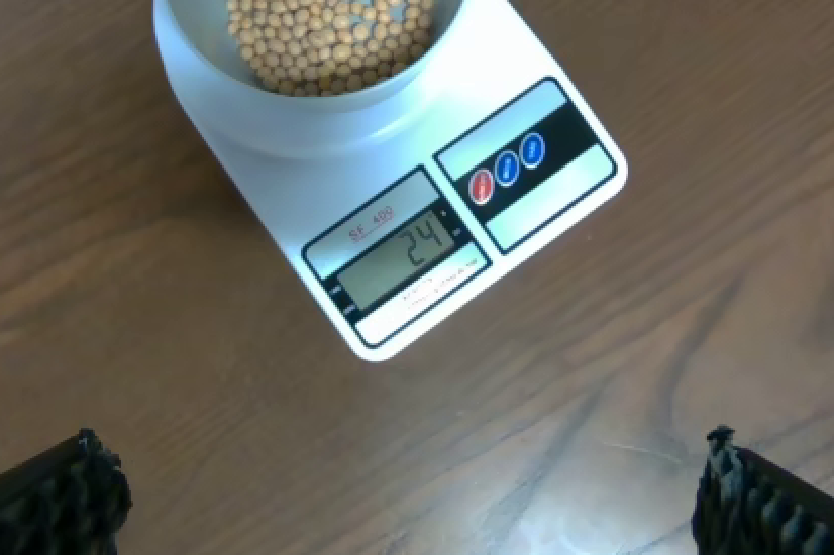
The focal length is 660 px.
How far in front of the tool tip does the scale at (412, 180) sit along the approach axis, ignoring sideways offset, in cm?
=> 20.9 centimetres
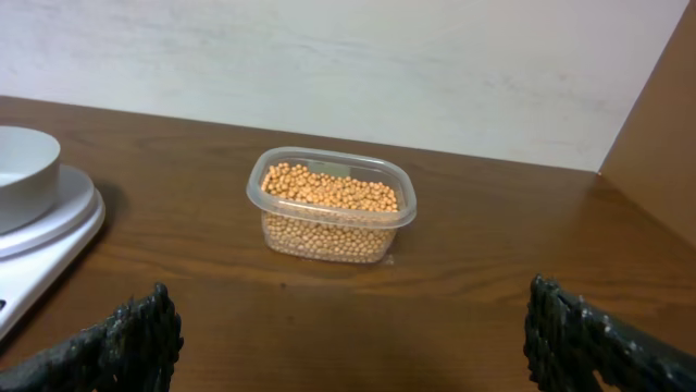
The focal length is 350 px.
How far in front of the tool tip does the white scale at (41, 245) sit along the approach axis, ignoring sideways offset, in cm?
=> 16.1 centimetres
